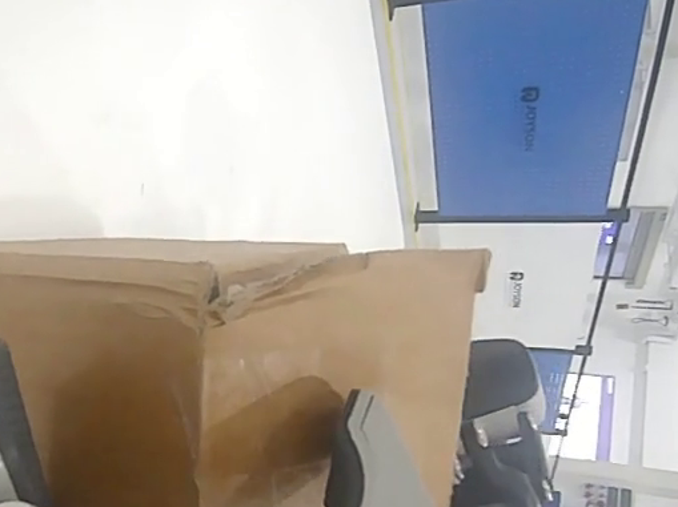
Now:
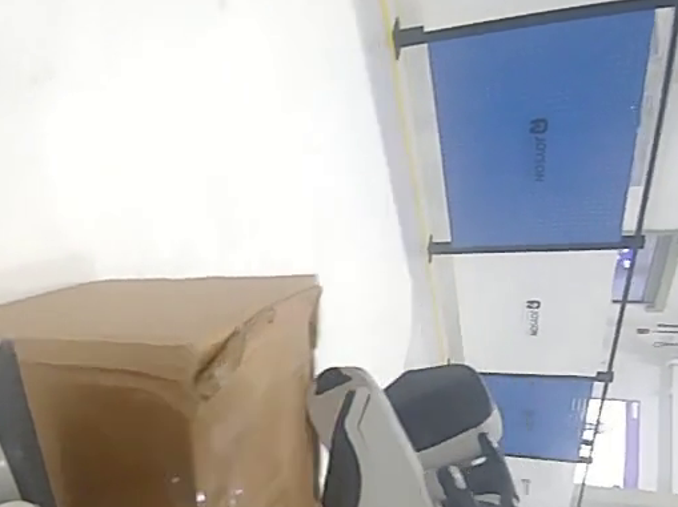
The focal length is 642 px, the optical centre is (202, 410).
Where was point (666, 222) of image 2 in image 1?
[650, 199]
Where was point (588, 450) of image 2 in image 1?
[563, 423]
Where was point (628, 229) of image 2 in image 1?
[613, 204]
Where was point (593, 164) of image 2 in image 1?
[582, 136]
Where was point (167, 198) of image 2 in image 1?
[173, 123]
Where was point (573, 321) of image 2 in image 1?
[555, 294]
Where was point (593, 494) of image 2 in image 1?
[566, 466]
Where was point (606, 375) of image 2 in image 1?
[585, 349]
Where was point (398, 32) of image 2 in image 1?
out of view
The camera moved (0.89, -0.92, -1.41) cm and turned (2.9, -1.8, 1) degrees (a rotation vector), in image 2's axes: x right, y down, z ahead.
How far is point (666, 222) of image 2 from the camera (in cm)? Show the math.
In image 1: (650, 199)
Lens distortion: too large to triangulate
Depth by eye ≈ 524.7 cm
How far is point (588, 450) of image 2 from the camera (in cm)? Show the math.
In image 1: (563, 423)
Lens distortion: too large to triangulate
Depth by eye ≈ 571.2 cm
